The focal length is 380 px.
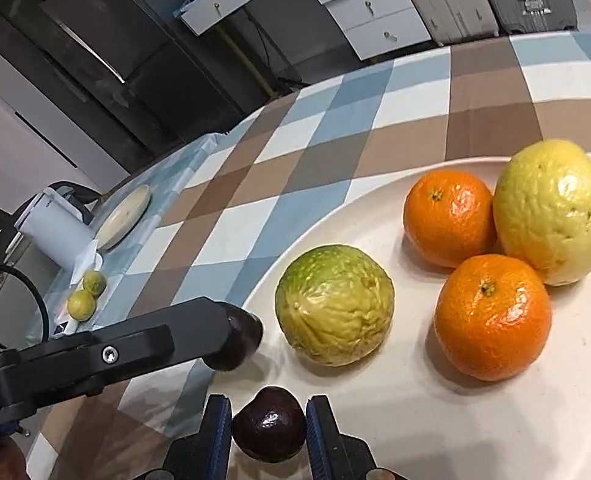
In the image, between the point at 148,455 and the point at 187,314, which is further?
the point at 148,455

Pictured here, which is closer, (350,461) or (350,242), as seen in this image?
(350,461)

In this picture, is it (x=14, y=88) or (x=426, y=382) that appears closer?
(x=426, y=382)

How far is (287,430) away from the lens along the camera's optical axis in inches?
4.04

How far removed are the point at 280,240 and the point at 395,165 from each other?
93mm

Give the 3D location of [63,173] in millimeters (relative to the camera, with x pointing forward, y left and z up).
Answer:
(2876, 2036, 702)

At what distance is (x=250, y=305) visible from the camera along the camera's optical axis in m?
0.18

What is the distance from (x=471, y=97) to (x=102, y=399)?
37.2cm

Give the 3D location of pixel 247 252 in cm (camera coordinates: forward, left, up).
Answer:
(26.7, 3.4, -0.9)

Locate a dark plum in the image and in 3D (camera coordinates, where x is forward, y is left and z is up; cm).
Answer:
(270, 425), at (10.2, 0.7, -5.5)

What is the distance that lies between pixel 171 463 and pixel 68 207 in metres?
1.13

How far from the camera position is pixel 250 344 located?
13.3cm

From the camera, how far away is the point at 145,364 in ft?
0.36

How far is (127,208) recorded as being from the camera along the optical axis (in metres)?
0.84

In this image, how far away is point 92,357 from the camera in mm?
94

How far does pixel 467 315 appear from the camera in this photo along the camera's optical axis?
0.11 meters

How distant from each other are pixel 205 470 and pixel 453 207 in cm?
12.6

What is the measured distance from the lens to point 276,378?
0.536 feet
